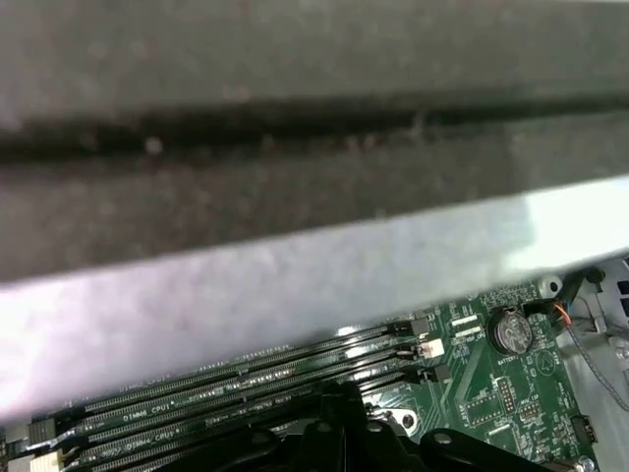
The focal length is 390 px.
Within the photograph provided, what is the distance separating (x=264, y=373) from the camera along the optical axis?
0.158 m

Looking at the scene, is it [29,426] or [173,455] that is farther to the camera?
[173,455]

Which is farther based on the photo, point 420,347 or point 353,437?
point 420,347

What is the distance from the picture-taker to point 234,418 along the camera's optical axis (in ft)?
0.495

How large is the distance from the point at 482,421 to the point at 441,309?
55 mm

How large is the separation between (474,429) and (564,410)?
55mm

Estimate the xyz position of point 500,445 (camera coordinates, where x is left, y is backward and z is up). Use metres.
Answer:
(-0.088, -0.180, -0.096)

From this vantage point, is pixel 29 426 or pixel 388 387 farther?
pixel 388 387

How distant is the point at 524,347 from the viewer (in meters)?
0.190

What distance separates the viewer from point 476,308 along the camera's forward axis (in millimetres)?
194

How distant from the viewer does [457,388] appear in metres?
0.181

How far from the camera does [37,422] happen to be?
121 mm

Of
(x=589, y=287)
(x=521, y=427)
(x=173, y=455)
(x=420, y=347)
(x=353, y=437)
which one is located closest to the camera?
(x=353, y=437)

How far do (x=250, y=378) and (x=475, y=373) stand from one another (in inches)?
4.23

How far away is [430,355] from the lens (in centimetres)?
16.1

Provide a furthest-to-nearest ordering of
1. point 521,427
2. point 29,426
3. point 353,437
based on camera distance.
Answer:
point 521,427
point 29,426
point 353,437

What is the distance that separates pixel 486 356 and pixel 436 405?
3.7cm

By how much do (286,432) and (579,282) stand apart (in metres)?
0.197

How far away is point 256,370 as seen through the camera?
0.157 meters

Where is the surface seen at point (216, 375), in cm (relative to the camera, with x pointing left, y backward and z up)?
(3.8, -15.2, -5.2)

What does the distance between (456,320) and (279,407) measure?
9.4cm

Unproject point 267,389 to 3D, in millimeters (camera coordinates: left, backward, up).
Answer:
(18, -156, -60)

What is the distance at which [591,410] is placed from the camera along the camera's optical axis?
21.4 centimetres
